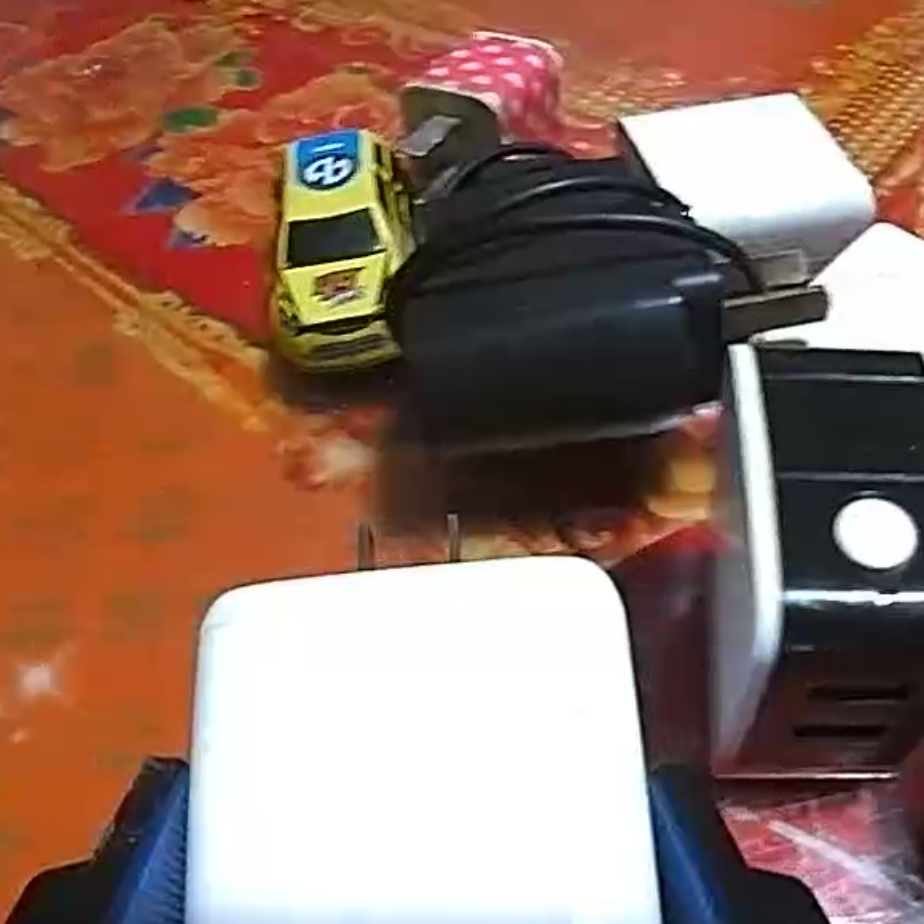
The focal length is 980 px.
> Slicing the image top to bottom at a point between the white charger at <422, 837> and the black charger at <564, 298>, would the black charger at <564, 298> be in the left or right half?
right
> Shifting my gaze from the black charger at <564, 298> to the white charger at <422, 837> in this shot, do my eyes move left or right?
left
